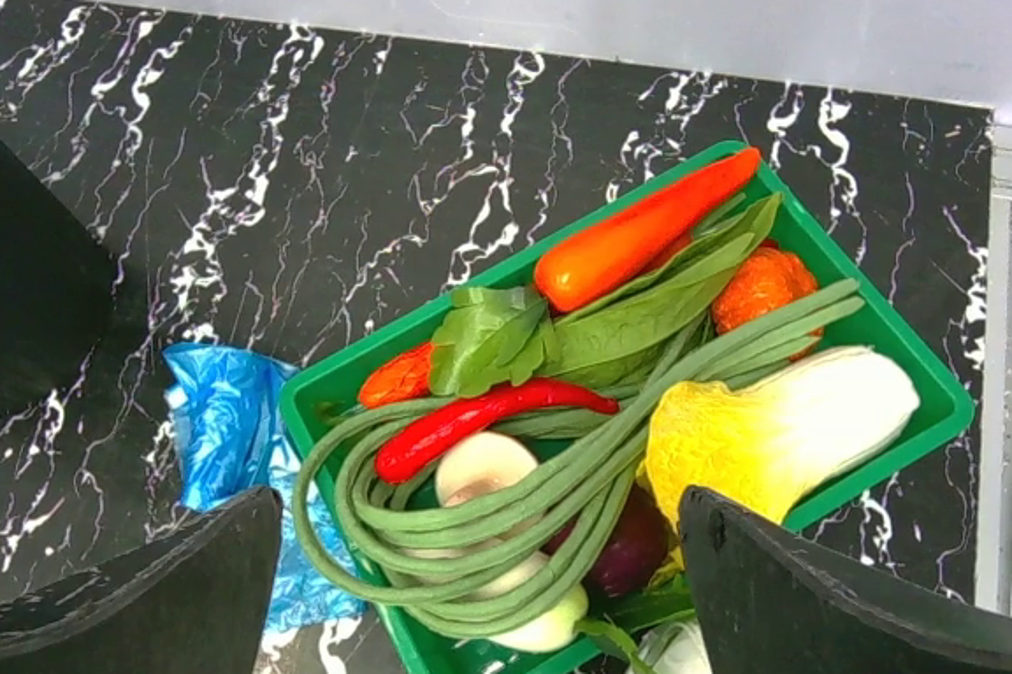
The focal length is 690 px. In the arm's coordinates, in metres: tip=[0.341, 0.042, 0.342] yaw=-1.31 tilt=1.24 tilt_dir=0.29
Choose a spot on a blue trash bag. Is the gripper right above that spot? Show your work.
Blue trash bag: pixel (234, 448)
Going straight down, the gripper lands at: (530, 611)
Gap right in the image: about -0.209 m
Gap up in the image: about 0.119 m
Image right, in the arm's axes = (cos(yaw), sin(yaw)) = (cos(-1.31), sin(-1.31)) = (0.258, -0.966)
Image up, in the arm's axes = (-sin(yaw), cos(yaw)) = (0.966, 0.258)
Move = gap right * image right + gap up * image up = -0.209 * (0.258, -0.966) + 0.119 * (0.966, 0.258) = (0.061, 0.233) m
Target = tip + move = (0.341, 0.042) + (0.061, 0.233) = (0.402, 0.275) m
Length of the move = sqrt(0.061^2 + 0.233^2) = 0.241 m
Lined up (within 0.02 m)? 0.241 >= 0.02, so no
